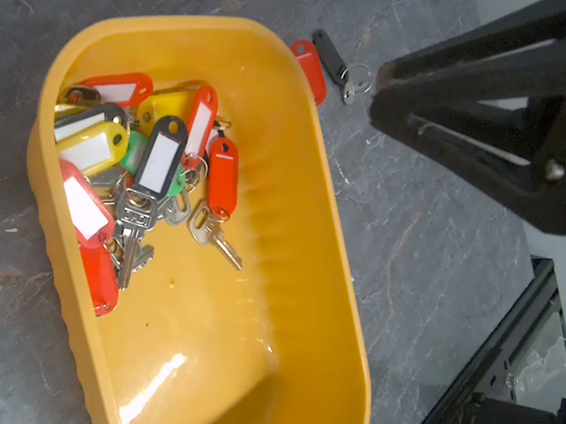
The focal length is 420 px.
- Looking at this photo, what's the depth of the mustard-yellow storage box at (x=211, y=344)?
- 0.268 meters
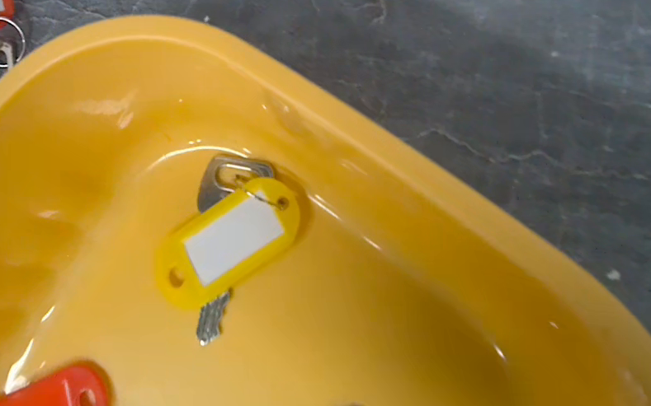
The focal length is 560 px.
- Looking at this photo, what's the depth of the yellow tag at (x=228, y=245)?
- 0.167 meters
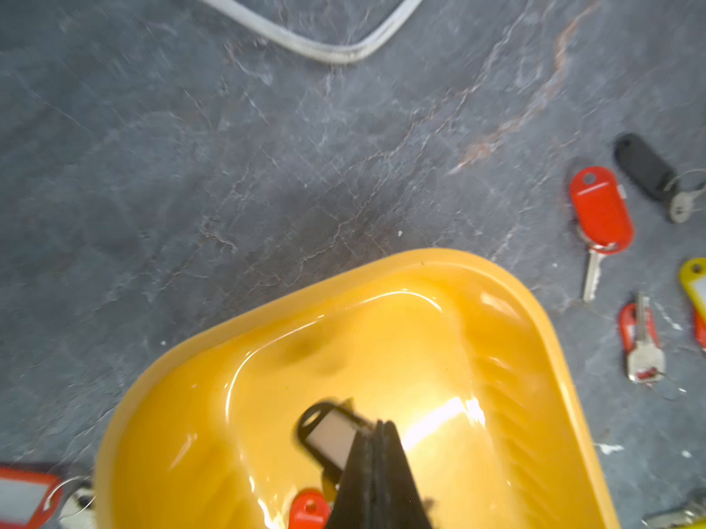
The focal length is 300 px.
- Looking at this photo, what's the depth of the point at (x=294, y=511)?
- 0.160 meters
